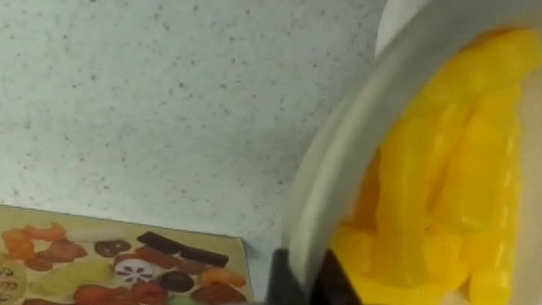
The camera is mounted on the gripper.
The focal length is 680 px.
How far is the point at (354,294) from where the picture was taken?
14.1 cm
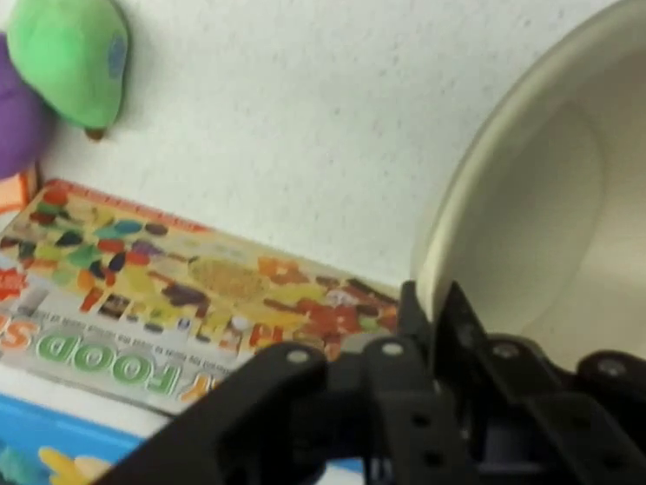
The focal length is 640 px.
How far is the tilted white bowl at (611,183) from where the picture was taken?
20.5 cm
